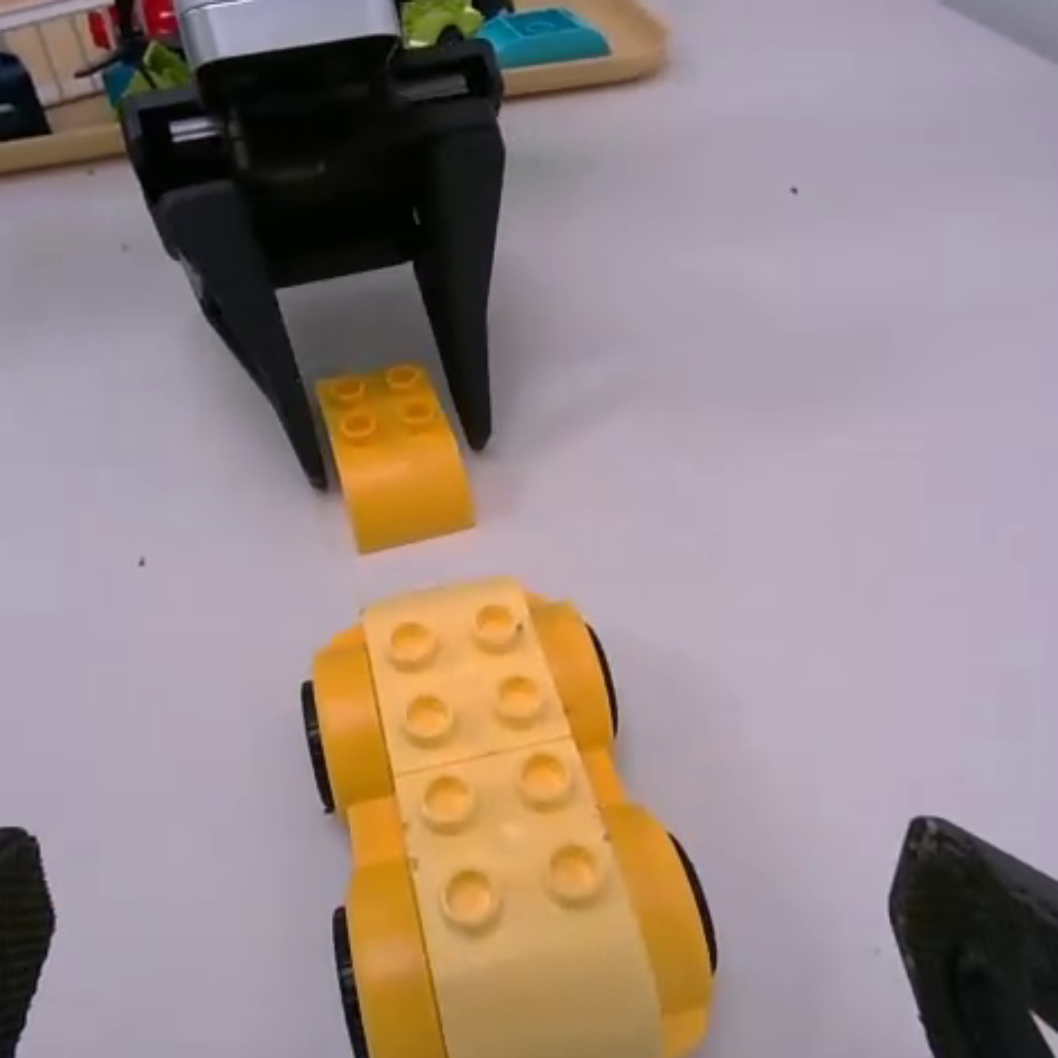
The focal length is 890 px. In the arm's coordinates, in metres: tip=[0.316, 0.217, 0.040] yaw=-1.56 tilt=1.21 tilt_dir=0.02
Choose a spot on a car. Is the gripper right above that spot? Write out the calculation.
Car: pixel (493, 787)
Spot straight below the gripper: (477, 998)
Error right in the picture ≈ 0.002 m
Error up in the picture ≈ 0.031 m
Picture right, in the arm's axes = (cos(yaw), sin(yaw)) = (cos(-1.56), sin(-1.56)) = (0.011, -1.000)
Picture up, in the arm's axes = (-sin(yaw), cos(yaw)) = (1.000, 0.011)
Move = error right × picture right + error up × picture up = 0.002 × (0.011, -1.000) + 0.031 × (1.000, 0.011) = (0.031, -0.002) m
Target = tip + move = (0.316, 0.217) + (0.031, -0.002) = (0.347, 0.215) m
Distance to move = √(0.031² + (-0.002)²) = 0.031 m
Lined up (within 0.02 m)? 0.031 ≥ 0.02, so no
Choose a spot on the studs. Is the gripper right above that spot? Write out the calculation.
Studs: pixel (470, 897)
Spot straight below the gripper: (477, 998)
Error right in the picture ≈ -0.001 m
Error up in the picture ≈ 0.014 m
Picture right, in the arm's axes = (cos(yaw), sin(yaw)) = (cos(-1.56), sin(-1.56)) = (0.011, -1.000)
Picture up, in the arm's axes = (-sin(yaw), cos(yaw)) = (1.000, 0.011)
Move = error right × picture right + error up × picture up = -0.001 × (0.011, -1.000) + 0.014 × (1.000, 0.011) = (0.014, 0.001) m
Target = tip + move = (0.316, 0.217) + (0.014, 0.001) = (0.330, 0.218) m
Distance to move = √(0.014² + 0.001²) = 0.014 m
Lined up (within 0.02 m)? 0.014 < 0.02, so yes
